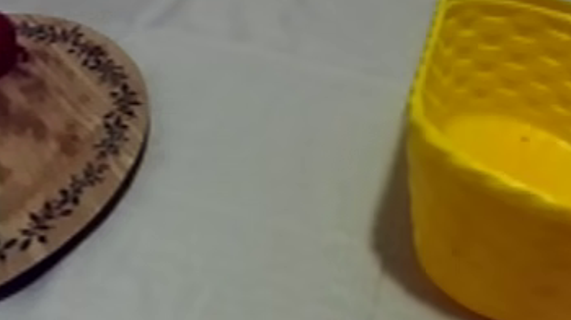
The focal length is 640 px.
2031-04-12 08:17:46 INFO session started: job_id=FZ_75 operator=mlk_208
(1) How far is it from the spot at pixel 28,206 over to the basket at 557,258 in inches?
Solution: 11 in
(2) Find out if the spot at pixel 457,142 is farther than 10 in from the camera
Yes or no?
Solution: Yes
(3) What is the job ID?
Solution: The job ID is FZ_75.
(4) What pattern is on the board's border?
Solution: Dark leafy sprigs
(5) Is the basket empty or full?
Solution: The visible part of the basket looks empty.
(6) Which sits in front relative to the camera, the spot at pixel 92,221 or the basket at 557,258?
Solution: The basket at 557,258
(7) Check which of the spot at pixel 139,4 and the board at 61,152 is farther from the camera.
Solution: The spot at pixel 139,4
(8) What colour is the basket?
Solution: Bright yellow
